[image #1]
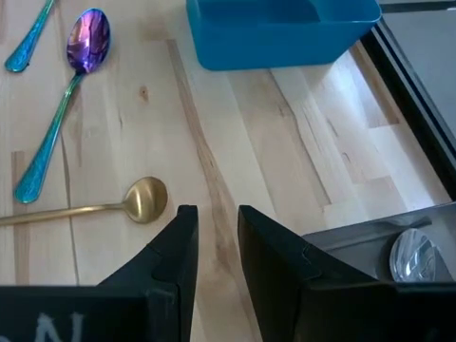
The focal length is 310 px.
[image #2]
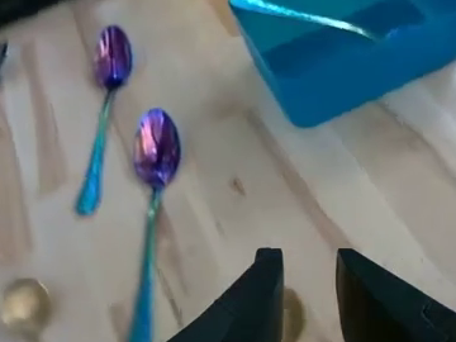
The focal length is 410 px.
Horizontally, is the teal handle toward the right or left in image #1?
left
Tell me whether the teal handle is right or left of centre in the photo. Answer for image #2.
left
